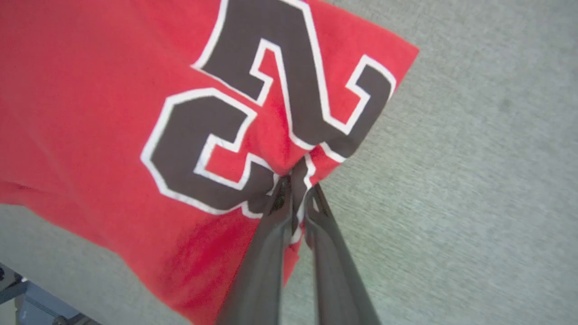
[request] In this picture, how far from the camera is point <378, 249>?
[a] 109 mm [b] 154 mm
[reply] [a]
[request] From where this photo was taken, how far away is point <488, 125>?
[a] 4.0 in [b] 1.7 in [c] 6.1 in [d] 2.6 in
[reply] [a]
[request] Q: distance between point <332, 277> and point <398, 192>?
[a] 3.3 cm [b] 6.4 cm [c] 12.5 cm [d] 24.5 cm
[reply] [b]
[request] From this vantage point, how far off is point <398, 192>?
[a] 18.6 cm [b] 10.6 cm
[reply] [b]
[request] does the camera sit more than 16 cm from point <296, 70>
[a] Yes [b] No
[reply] [b]
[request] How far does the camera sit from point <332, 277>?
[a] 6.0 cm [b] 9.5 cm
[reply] [a]
